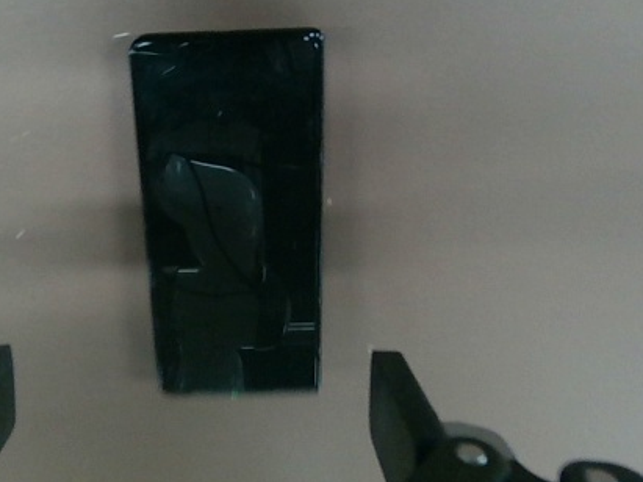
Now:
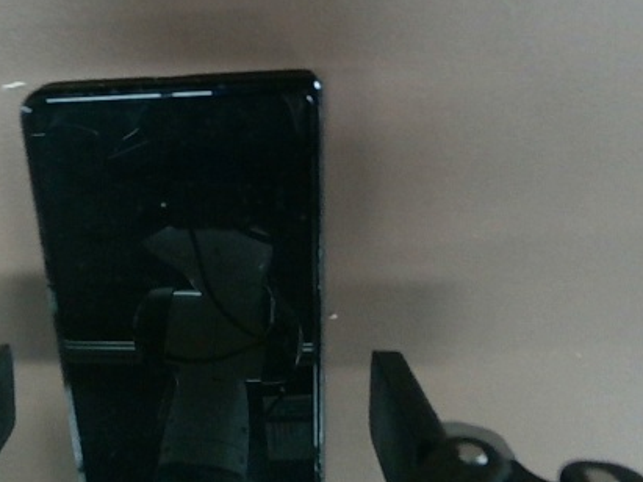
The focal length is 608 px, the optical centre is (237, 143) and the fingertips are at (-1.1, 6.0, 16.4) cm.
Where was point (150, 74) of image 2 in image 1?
[212, 29]
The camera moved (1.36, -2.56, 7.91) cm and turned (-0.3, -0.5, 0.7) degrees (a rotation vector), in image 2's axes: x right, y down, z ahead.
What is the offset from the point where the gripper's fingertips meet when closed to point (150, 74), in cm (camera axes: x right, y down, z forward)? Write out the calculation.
Same point in image 1: (212, 29)
Lens distortion: small
Without the rotation = (212, 29) rotated by (0.3, 0.5, -0.7) degrees = (216, 26)
Disparity in x = 216 - 150 = 66 px
Pixels from centre = 216 - 237 = -21 px
Depth = (focal length * move right - pixels from centre * move ahead) / disparity = (608 * 1.36 - (-21) * 7.91) / 66 = (826.88 - (-166.11)) / 66 = 992.99 / 66 = 15.0 cm
Right of the camera = (x - centre x) * depth / focal length = (150 - 237) * 15.0 / 608 = -2.1 cm
Down from the camera = (y - centre y) * depth / focal length = (74 - 143) * 15.0 / 608 = -1.7 cm
Offset = (right, down, depth) - fingertips = (-2.1, -1.7, 15.0) - (-1.1, 6.0, 16.4) = (-1.0, -7.7, -1.4) cm
Between the fingers? no
